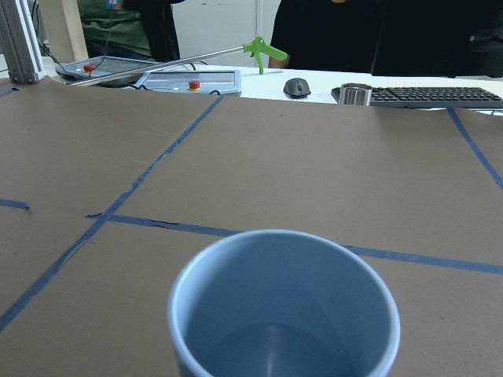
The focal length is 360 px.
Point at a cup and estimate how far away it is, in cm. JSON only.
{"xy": [275, 302], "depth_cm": 17.5}
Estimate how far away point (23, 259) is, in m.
0.294
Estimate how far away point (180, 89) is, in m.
0.969
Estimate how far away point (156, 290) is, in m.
0.267
